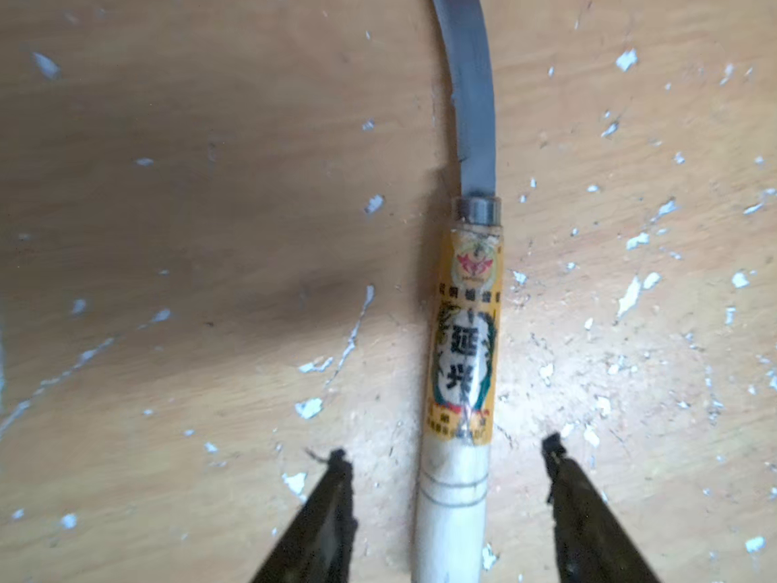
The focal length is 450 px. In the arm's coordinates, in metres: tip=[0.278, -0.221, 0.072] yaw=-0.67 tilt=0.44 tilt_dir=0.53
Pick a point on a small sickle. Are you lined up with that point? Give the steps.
Small sickle: at (465, 347)
Going straight down, the gripper lands at: (412, 363)
Error right in the image: about 0.015 m
Error up in the image: about 0.012 m
Image right, in the arm's axes = (cos(yaw), sin(yaw)) = (cos(-0.67), sin(-0.67)) = (0.784, -0.621)
Image up, in the arm's axes = (-sin(yaw), cos(yaw)) = (0.621, 0.784)
Move = error right * image right + error up * image up = 0.015 * (0.784, -0.621) + 0.012 * (0.621, 0.784) = (0.019, 0.000) m
New position = tip + move = (0.278, -0.221) + (0.019, 0.000) = (0.297, -0.221) m
Length of the move = sqrt(0.019^2 + 0.000^2) = 0.019 m
Lined up (within 0.02 m)? 0.019 < 0.02, so yes
